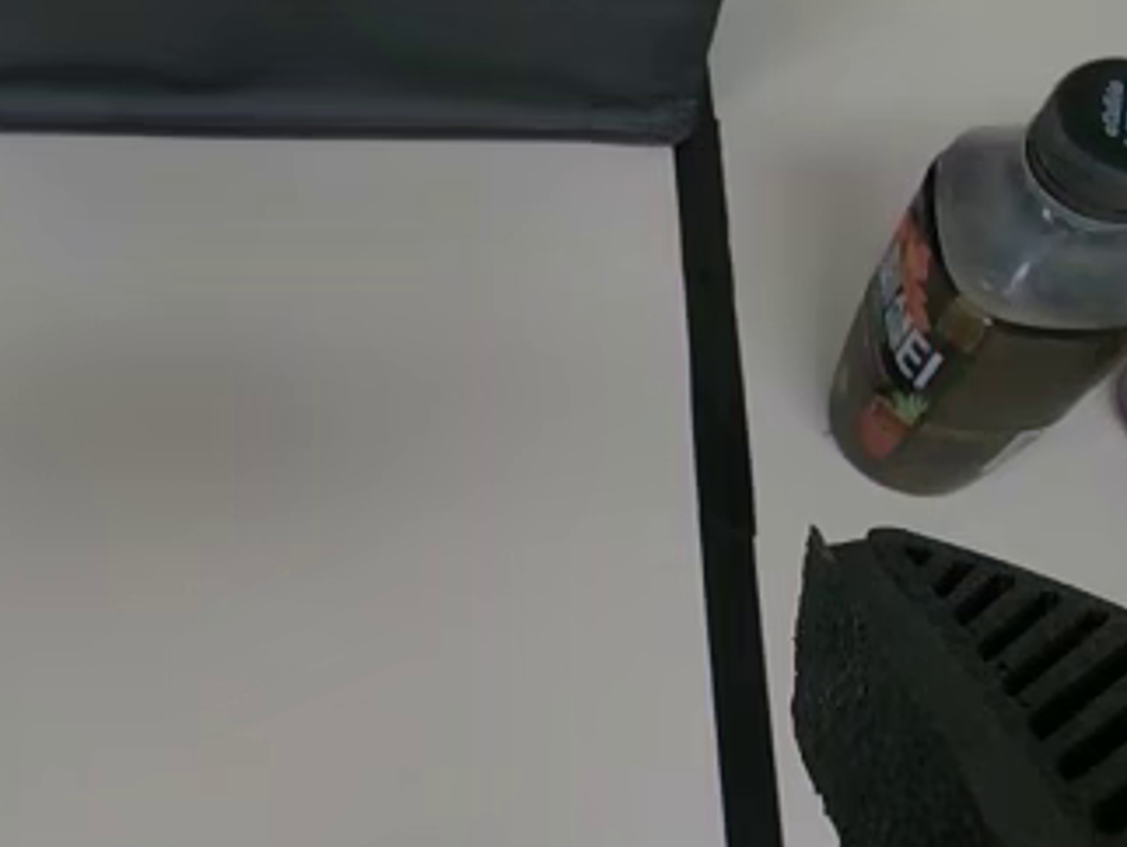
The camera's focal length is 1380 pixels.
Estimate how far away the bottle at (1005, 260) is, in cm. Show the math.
Actual span ≈ 7.6 cm
Opposite edges: (924, 179), (1112, 367)
Apparent span = √((1112 - 924)² + (367 - 179)²) = 266 px
Depth = focal length × actual span / apparent span = 1380 × 7.6 / 266 = 39.4 cm
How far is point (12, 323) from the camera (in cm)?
50.7
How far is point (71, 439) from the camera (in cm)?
48.7
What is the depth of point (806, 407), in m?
0.497
